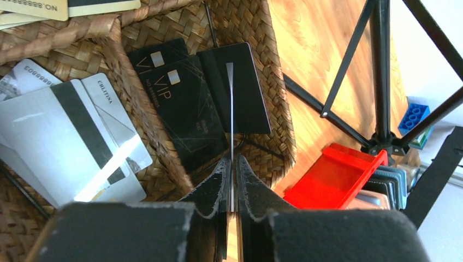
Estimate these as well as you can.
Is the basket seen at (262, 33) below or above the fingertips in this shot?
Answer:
Above.
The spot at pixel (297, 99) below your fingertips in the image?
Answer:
No.
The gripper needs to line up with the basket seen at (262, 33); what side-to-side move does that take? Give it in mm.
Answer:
19 millimetres right.
